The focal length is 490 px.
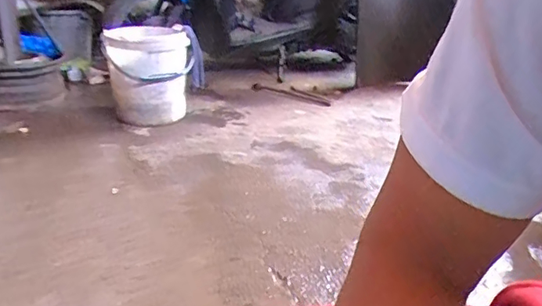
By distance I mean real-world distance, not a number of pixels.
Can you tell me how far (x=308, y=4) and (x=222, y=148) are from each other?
61.73 inches

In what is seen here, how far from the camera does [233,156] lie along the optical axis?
1.49 metres

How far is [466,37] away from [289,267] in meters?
0.86

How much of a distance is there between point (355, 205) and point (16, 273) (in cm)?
81.6

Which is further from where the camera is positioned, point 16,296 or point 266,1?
point 266,1

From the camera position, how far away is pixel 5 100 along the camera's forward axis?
176.2cm

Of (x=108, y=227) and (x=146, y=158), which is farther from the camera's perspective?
(x=146, y=158)

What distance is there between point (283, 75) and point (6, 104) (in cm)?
114.7

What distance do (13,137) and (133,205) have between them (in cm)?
58.0

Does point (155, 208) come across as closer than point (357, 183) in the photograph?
Yes

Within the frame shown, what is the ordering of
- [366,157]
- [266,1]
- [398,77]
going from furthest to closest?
1. [266,1]
2. [398,77]
3. [366,157]

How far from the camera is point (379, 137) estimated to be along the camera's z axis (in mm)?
1701

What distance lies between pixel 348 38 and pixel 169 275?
2060 millimetres

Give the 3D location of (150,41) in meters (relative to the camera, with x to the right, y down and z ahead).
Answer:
(-0.406, -0.374, 1.652)

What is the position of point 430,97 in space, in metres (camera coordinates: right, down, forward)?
(0.098, -0.034, 0.300)

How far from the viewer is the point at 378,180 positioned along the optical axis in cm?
146.1

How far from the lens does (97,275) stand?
98.7 centimetres

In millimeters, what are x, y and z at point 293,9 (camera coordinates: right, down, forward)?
(123, -790, 2701)

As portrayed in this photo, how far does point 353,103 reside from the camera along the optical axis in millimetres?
2049

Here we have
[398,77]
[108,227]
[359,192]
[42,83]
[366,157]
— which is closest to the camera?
[108,227]

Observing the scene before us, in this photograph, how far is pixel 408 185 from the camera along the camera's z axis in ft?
1.11

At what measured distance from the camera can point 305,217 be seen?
124.1 centimetres

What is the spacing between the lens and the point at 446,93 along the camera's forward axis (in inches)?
11.13
